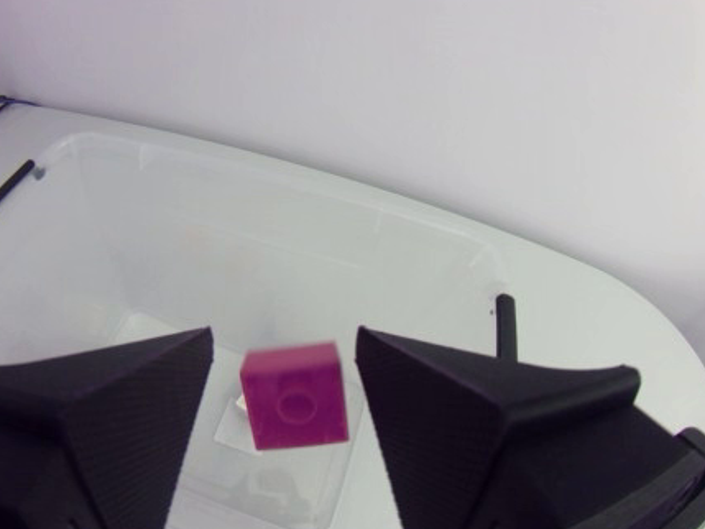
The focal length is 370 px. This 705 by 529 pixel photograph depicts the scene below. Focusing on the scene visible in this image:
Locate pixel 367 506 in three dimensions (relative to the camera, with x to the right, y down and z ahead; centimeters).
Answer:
(2.0, 18.9, 24.9)

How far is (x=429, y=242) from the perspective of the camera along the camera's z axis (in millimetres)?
196

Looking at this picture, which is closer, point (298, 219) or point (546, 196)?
point (298, 219)

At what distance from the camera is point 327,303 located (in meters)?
0.241

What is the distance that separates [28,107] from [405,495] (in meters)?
0.832

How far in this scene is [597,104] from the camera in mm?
338

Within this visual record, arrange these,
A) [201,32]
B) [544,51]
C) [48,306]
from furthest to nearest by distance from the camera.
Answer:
[201,32] > [544,51] > [48,306]

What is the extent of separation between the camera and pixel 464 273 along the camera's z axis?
0.197m

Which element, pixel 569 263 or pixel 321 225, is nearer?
pixel 321 225

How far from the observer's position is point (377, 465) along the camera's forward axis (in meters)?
0.272

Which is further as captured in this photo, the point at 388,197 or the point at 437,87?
the point at 388,197

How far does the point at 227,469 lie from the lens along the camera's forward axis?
244 mm

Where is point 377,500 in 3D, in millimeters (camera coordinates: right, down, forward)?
(27, 186, 254)

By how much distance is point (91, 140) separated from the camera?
0.184 m

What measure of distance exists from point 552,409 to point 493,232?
462mm

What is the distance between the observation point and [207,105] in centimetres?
45.1

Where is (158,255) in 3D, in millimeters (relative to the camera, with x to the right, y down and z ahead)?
(-137, -5, 240)

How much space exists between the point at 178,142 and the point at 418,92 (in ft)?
1.105

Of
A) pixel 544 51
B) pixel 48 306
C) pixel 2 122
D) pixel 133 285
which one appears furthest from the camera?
pixel 2 122

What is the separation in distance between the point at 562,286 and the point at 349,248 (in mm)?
372

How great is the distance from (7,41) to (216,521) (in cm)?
82.2

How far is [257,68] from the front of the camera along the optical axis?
399mm

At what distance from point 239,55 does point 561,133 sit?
0.402 metres
